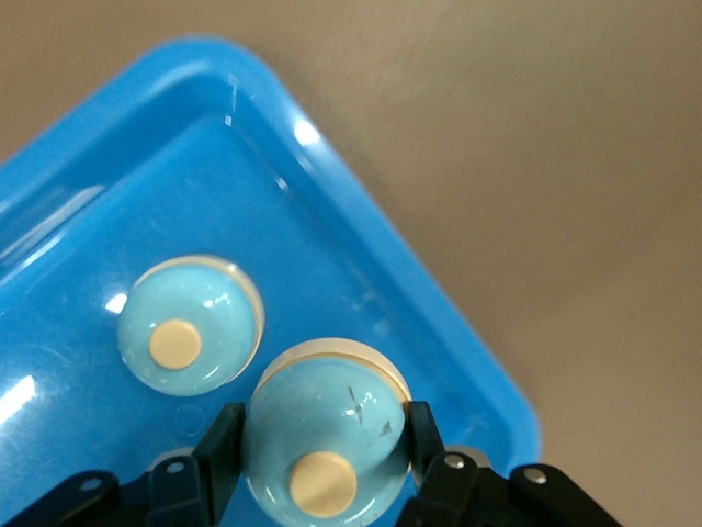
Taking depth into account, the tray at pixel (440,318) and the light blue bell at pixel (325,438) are 3.5 in apart.
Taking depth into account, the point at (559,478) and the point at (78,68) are 9.6 in apart.
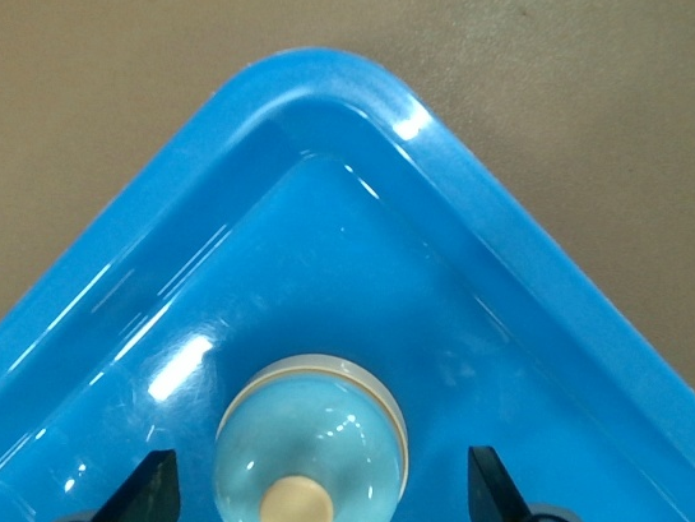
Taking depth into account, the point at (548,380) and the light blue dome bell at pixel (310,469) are 3.4 in apart.
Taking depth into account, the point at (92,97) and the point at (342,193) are 3.6 in apart.
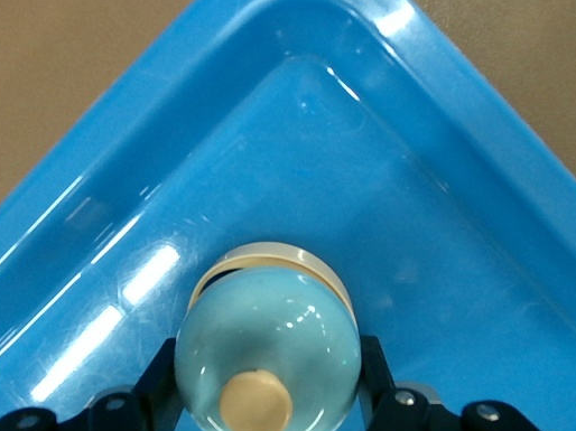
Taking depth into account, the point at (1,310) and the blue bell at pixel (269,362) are 3.8 in apart.
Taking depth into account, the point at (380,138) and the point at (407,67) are 1.3 in apart.
